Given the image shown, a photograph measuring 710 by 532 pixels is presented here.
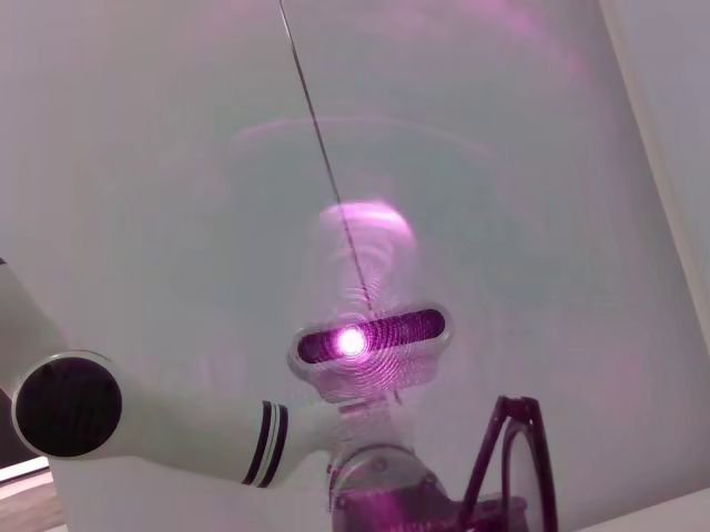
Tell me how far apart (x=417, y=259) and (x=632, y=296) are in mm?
270

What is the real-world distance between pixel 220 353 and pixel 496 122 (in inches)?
16.66

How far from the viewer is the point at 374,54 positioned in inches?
30.98

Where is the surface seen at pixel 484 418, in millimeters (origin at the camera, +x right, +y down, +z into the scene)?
(144, 179, 799)

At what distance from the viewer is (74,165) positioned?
74.8 centimetres

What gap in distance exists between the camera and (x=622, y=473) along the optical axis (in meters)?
0.819

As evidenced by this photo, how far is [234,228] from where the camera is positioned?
0.769m

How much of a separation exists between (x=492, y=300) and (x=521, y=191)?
0.137 metres

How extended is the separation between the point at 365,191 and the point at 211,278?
0.671ft

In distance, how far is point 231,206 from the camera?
2.522 feet

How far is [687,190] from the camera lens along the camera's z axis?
2.697 ft

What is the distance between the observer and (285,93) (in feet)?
2.538

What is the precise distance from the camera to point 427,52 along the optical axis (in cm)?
79.6

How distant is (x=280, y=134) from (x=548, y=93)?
327 mm

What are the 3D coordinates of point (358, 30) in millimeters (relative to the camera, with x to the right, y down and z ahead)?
(-4, -276, 785)

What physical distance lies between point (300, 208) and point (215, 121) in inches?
5.37

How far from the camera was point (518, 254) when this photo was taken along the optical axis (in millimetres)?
809

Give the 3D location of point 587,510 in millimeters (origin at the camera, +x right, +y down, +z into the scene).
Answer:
(269, 291, 812)
